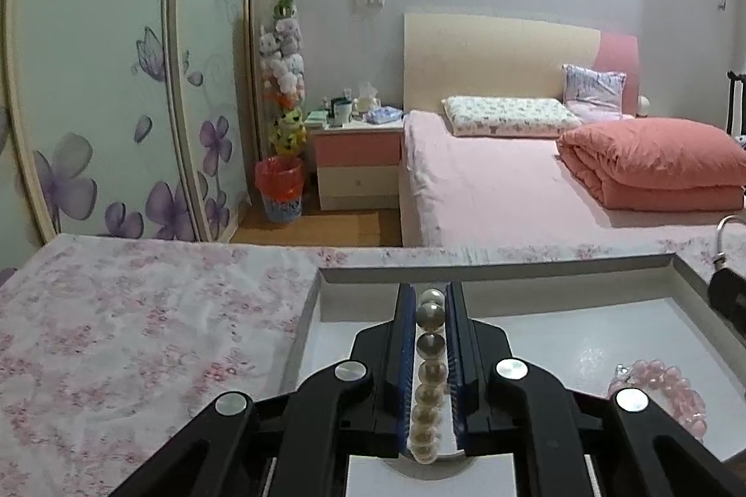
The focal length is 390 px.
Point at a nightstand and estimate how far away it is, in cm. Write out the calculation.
Pixel: (355, 156)
Opposite edges: (356, 121), (359, 208)
Span in the image = sqrt((359 - 356)**2 + (208 - 121)**2) = 87 px
True span ~ 45.3 cm
Depth = focal length * true span / span in the image = 390 * 45.3 / 87 = 203.1 cm
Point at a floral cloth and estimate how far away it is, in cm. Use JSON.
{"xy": [110, 340], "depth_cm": 21.9}
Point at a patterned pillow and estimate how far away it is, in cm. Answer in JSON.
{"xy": [471, 116], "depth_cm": 177.3}
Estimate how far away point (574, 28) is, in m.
2.010
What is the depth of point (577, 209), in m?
1.155
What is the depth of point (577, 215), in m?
1.118
